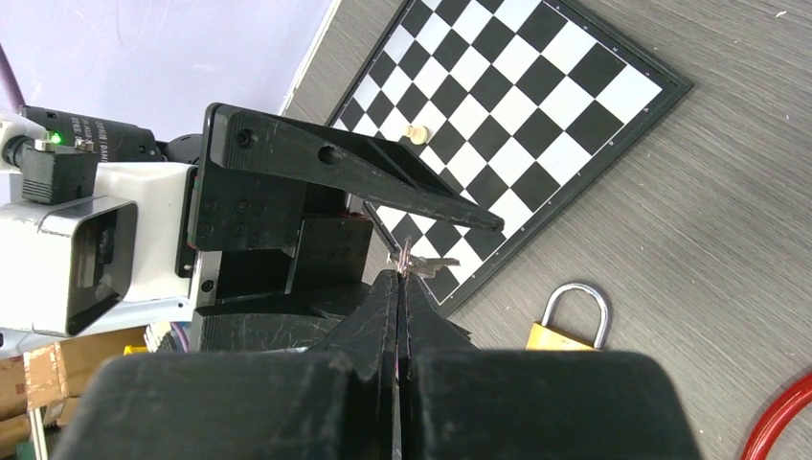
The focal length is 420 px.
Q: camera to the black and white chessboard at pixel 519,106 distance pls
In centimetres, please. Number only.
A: 39.8
